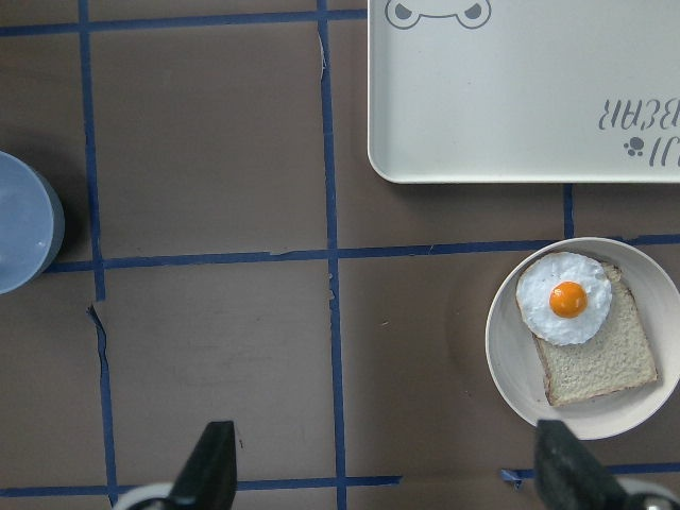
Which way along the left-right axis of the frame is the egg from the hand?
right

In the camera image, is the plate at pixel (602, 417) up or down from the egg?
down

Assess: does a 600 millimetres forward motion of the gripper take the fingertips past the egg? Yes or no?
Yes

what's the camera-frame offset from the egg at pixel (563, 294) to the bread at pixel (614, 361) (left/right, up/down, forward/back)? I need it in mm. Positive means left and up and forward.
(-59, -67, 18)

